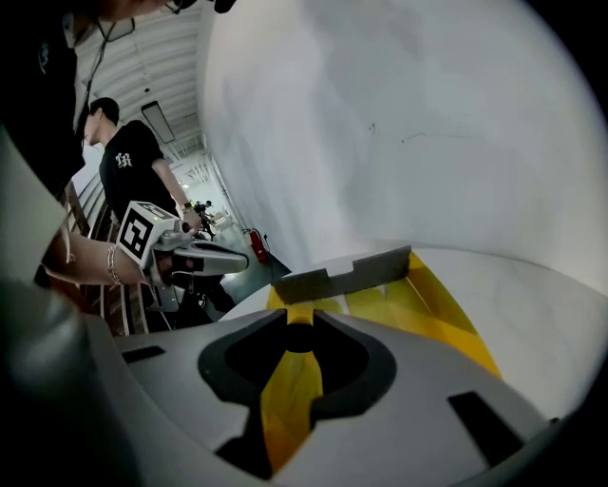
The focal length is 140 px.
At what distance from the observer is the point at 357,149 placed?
0.283m

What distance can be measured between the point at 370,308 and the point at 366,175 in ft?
0.931

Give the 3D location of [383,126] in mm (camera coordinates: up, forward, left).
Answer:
(216, 210, -157)

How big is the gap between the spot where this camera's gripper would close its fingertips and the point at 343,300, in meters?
0.109

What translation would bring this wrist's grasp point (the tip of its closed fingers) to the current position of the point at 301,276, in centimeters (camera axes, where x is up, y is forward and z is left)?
(0.5, 7.9, -0.7)

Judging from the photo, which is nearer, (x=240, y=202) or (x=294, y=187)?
(x=294, y=187)

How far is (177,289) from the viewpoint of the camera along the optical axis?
0.550ft

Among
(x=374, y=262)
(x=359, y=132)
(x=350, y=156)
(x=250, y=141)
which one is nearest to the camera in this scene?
(x=374, y=262)

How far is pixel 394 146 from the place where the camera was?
0.217m

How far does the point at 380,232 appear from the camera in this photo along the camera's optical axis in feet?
1.148

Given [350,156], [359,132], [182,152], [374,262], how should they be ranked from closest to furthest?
[374,262] → [359,132] → [350,156] → [182,152]

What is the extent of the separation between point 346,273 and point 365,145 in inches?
10.79

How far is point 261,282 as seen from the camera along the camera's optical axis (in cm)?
151.6

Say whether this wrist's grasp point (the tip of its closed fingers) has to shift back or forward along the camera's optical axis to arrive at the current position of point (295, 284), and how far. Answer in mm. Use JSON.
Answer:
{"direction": "forward", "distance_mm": 85}

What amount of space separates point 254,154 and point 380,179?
74.5cm

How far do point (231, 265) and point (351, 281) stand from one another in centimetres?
17.1

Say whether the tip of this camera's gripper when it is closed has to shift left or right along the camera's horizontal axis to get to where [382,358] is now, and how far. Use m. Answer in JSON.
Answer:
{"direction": "right", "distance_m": 0.041}

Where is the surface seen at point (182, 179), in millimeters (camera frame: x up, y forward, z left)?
(1700, 3176, 3334)

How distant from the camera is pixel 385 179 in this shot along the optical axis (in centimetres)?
27.0

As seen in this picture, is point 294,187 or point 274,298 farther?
point 294,187

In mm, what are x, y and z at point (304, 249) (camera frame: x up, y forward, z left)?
(-59, 845, -18)

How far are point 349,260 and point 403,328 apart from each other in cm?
15.1

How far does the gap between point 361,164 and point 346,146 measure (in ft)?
0.192

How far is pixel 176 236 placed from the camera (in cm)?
17.0

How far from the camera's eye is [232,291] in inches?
61.62

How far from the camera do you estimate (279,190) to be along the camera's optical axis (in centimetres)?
71.2

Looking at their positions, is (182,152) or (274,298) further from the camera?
(182,152)
